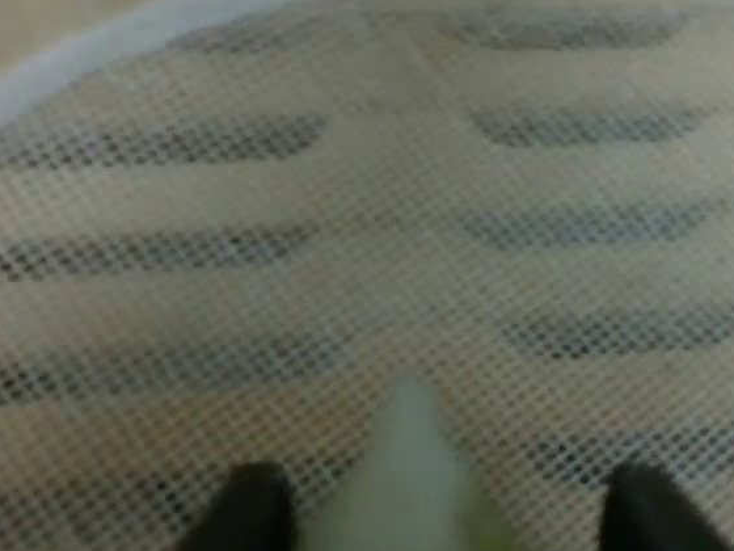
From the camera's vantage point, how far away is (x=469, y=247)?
136 millimetres

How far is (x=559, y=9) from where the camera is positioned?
5.84 inches

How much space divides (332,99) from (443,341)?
0.032m

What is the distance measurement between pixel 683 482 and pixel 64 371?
68mm

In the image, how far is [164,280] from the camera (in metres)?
0.130

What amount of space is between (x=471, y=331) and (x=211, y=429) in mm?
31

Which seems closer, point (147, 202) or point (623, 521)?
point (623, 521)

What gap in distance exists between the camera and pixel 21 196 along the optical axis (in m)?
0.129

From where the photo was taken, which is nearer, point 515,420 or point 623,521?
point 623,521

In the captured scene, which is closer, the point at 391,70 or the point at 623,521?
the point at 623,521

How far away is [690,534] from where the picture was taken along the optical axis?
9.9 centimetres

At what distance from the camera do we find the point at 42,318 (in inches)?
4.99

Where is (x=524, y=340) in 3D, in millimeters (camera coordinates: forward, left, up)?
(133, -18, -7)

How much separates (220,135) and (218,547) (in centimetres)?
5.3

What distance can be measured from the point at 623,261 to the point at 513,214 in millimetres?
14

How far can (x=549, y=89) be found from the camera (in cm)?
14.4

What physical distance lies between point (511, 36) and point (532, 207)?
2.3 centimetres

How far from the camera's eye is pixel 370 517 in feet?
0.386

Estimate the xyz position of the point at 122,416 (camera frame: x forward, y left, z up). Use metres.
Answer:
(0.125, 0.026, -0.015)

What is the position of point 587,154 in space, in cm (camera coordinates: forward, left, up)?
(14.1, -2.7, 1.5)

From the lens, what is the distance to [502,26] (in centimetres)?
14.6
